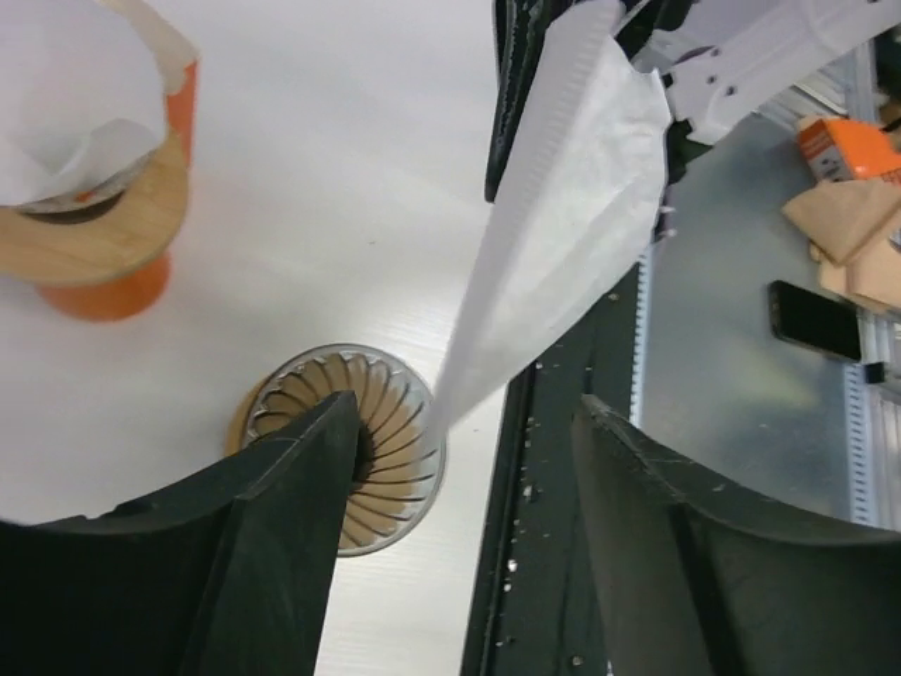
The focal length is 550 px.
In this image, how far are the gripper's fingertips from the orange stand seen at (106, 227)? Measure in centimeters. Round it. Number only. 24
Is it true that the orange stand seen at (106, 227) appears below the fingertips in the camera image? no
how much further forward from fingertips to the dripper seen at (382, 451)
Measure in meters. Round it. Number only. 0.09
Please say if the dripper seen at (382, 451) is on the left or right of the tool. left
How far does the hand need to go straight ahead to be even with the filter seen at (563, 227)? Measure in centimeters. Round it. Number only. 2
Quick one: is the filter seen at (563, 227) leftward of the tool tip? no
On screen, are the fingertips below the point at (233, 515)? no
